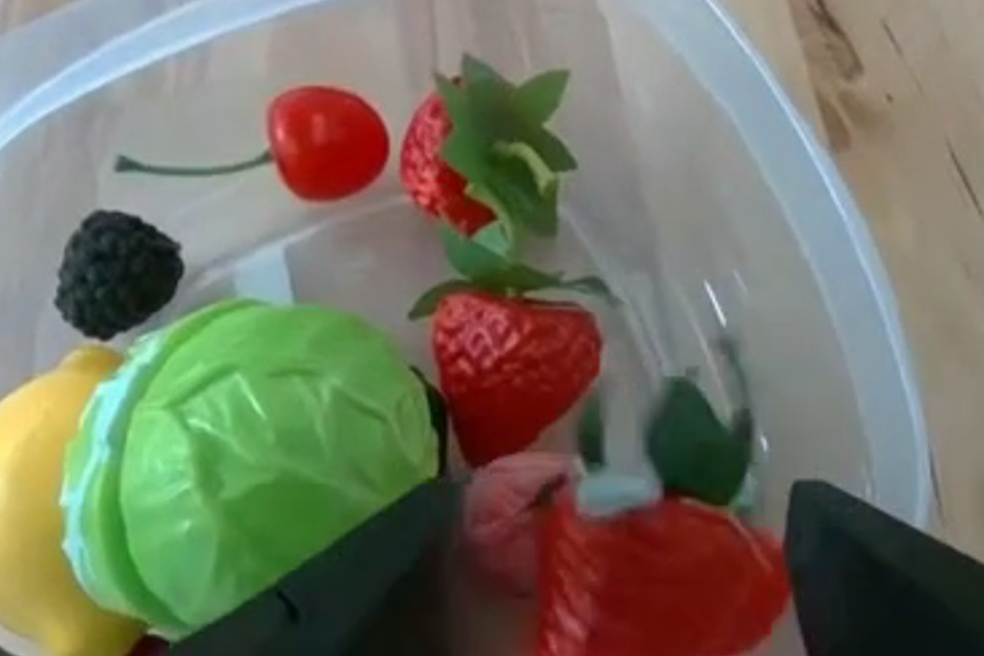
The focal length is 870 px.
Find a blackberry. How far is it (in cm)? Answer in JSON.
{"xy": [114, 272], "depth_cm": 17.6}
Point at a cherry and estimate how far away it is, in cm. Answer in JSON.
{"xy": [329, 138], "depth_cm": 18.2}
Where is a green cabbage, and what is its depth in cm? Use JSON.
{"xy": [248, 463], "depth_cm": 11.5}
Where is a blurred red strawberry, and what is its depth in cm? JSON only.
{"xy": [654, 595], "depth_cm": 12.6}
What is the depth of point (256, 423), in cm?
11.7
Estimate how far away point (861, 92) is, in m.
0.201
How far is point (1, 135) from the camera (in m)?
0.216
